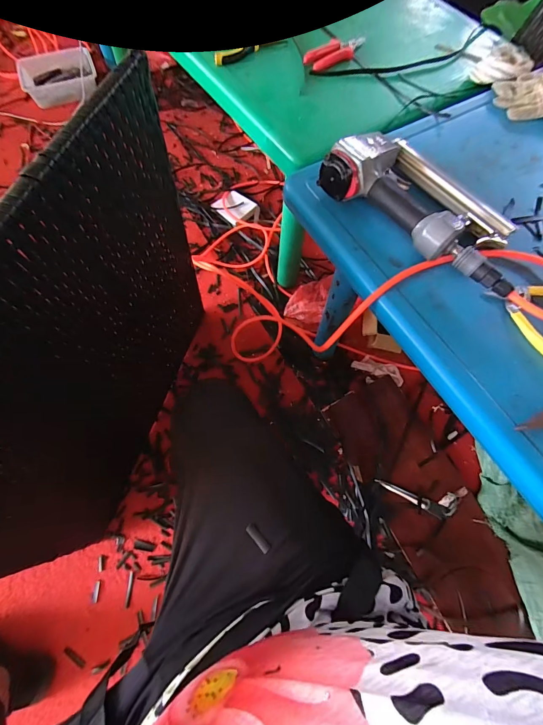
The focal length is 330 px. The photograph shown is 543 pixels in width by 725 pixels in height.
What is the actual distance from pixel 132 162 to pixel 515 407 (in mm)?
554

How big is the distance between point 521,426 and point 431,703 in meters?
0.296

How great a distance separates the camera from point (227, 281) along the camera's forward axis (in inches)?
39.82

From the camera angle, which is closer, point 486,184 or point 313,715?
point 313,715

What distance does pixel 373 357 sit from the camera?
93.8 cm

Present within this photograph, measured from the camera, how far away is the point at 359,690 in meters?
0.178

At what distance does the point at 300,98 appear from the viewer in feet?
1.908

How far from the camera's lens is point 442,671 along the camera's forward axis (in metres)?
0.175

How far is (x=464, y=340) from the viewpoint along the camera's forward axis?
15.78 inches

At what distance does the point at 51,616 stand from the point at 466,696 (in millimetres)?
873

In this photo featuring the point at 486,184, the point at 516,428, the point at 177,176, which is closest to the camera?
the point at 516,428

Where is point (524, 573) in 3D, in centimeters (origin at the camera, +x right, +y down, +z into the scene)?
(54.8, 45.6, 71.7)

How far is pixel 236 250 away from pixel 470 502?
94.7 centimetres

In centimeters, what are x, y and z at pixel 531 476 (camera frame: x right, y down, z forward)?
(27.4, 12.0, 34.9)

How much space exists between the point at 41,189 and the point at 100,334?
213 mm

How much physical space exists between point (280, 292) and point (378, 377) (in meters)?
0.380

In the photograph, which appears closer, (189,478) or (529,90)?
(189,478)

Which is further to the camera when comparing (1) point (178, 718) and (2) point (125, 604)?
(2) point (125, 604)

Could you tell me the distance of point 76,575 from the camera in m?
0.729

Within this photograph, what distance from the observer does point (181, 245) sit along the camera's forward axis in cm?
66.3

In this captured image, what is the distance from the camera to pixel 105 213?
16.13 inches

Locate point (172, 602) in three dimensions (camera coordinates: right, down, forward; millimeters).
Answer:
(-108, 262, 363)

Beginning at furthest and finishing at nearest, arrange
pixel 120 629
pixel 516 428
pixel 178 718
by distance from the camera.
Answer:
pixel 120 629, pixel 516 428, pixel 178 718
